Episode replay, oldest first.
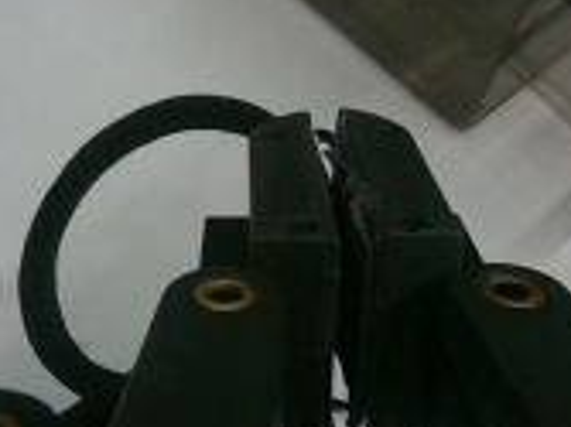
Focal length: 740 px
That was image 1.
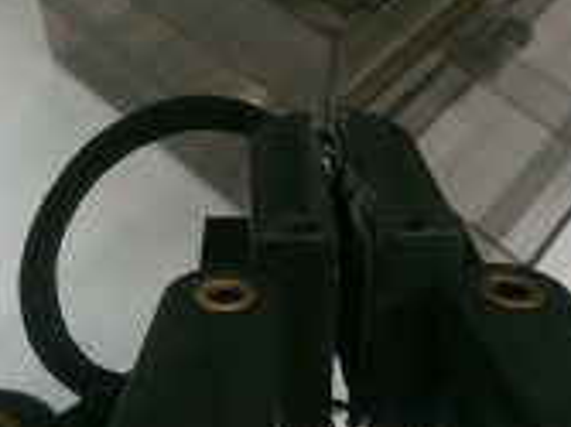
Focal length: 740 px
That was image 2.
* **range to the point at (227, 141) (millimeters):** 248
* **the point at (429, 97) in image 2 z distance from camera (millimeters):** 270
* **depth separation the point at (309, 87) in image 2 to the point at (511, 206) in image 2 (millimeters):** 82
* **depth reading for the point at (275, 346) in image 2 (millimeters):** 68
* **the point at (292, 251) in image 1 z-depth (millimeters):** 79
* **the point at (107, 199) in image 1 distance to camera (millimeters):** 231
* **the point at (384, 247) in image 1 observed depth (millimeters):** 80
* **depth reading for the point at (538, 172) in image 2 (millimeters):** 287
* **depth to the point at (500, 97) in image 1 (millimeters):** 255
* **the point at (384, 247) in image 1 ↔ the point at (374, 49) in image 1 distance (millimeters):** 197
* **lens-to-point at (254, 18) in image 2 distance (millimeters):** 190
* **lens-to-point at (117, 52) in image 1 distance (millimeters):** 260
